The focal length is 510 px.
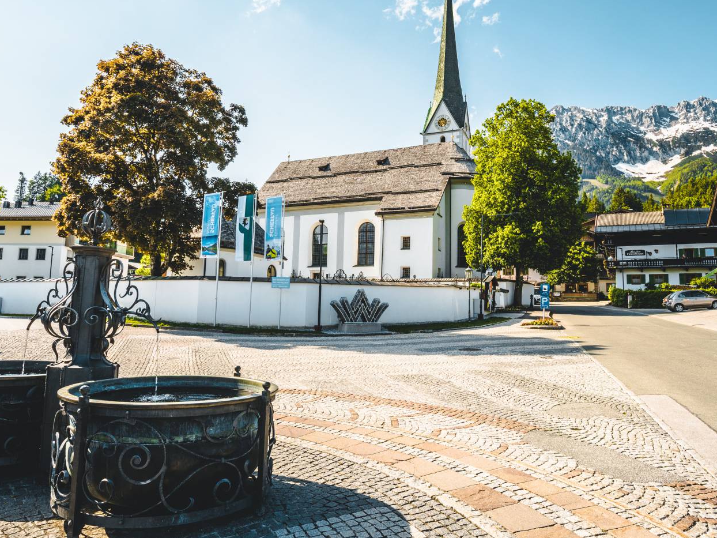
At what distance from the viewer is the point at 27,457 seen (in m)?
4.04

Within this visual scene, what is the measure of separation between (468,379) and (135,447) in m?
7.67

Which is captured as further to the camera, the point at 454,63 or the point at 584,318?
the point at 454,63

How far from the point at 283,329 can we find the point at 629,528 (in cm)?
2076

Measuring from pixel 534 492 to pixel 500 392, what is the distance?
4498 millimetres

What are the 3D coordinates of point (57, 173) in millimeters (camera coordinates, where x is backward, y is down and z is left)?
(-25581, -4834, 15237)

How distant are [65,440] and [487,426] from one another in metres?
4.59

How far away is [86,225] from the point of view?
4.54 metres

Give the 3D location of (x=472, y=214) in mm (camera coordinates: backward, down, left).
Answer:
(-36214, -3931, -8253)

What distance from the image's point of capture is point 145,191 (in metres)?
25.2

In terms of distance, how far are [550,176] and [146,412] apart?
3578 cm

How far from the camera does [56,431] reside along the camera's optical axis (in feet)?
10.5

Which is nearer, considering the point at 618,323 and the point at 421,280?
the point at 618,323

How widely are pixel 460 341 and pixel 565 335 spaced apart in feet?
14.3

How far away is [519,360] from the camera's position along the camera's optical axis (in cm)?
1230

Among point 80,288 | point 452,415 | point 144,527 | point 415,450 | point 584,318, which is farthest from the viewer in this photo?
point 584,318

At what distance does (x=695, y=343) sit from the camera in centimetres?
1613

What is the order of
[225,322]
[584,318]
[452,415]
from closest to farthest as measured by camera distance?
1. [452,415]
2. [225,322]
3. [584,318]

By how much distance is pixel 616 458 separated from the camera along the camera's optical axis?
496 cm

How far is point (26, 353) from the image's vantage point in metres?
13.6

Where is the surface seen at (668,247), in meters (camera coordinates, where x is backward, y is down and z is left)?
(-57.98, -2.57, -35.90)

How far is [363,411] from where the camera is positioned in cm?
699
